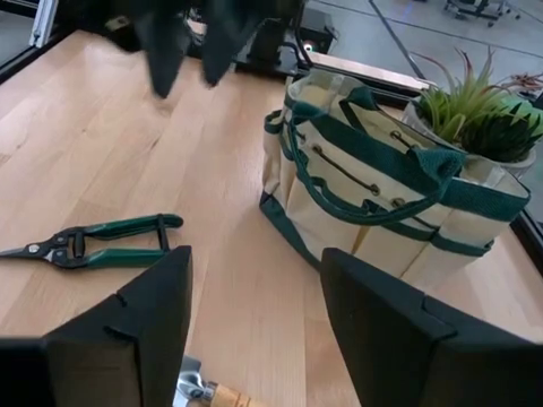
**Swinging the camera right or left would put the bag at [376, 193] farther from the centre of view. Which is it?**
Left.

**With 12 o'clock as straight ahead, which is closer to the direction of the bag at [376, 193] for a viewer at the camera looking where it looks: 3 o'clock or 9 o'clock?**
3 o'clock.

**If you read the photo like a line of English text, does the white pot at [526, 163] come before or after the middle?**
After.

